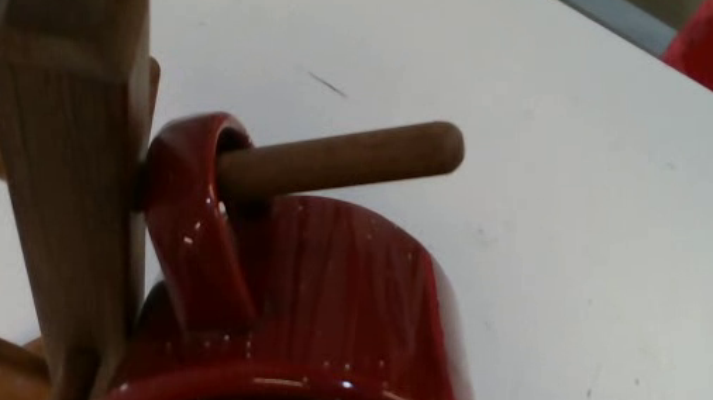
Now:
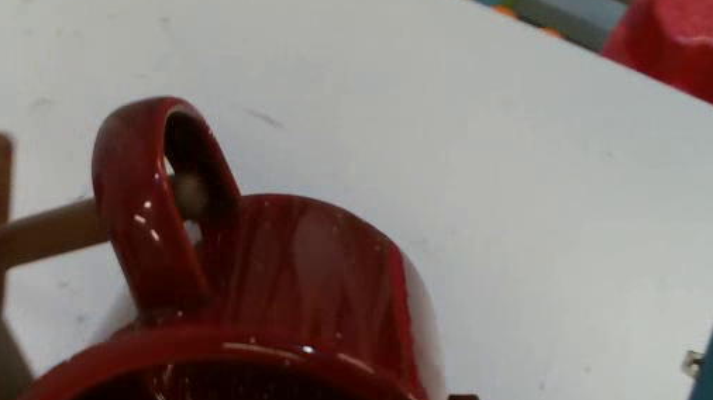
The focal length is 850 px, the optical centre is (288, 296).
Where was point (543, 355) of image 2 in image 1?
[591, 361]
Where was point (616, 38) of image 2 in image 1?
[673, 51]
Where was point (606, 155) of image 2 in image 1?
[669, 166]
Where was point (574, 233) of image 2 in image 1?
[631, 241]
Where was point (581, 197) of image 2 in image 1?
[640, 206]
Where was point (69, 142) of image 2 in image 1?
hidden
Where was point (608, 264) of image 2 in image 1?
[662, 276]
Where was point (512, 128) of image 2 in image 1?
[577, 127]
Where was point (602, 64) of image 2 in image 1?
[671, 73]
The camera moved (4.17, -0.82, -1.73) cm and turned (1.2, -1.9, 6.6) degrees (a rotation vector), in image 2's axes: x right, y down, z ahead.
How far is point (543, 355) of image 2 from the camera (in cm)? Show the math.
In image 1: (591, 361)
Lens distortion: small
With the camera's turn undone = (591, 361) rotated by (-1.2, 1.9, -6.6) degrees = (630, 342)
Disparity in x = 630 - 543 = 87 px
Pixels from centre = 630 - 288 = 342 px
Depth = (focal length · move right - pixels from centre · move ahead) / disparity = (850 · 4.17 - 342 · (-1.73)) / 87 = (3544.5 - (-591.66)) / 87 = 4136.16 / 87 = 47.5 cm
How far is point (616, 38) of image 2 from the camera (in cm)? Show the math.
In image 1: (673, 51)
Lens distortion: small
With the camera's turn undone = (673, 51) rotated by (-1.2, 1.9, -6.6) degrees = (675, 22)
Disparity in x = 675 - 616 = 59 px
Pixels from centre = 675 - 288 = 387 px
Depth = (focal length · move right - pixels from centre · move ahead) / disparity = (850 · 4.17 - 387 · (-1.73)) / 59 = (3544.5 - (-669.51)) / 59 = 4214.01 / 59 = 71.4 cm
